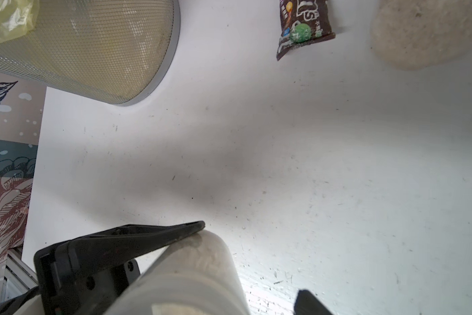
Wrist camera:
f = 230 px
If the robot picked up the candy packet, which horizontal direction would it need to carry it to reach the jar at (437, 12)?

right

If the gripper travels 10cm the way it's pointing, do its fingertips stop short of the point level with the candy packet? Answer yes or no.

Yes.

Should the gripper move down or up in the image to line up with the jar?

up

